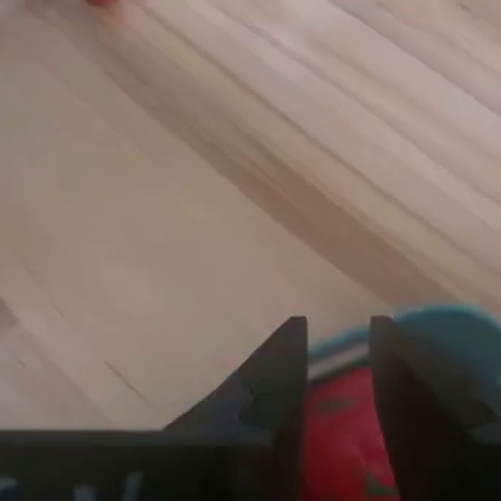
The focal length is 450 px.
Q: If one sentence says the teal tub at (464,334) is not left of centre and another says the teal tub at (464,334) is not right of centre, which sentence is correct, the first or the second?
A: the first
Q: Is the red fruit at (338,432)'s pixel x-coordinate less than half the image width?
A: no
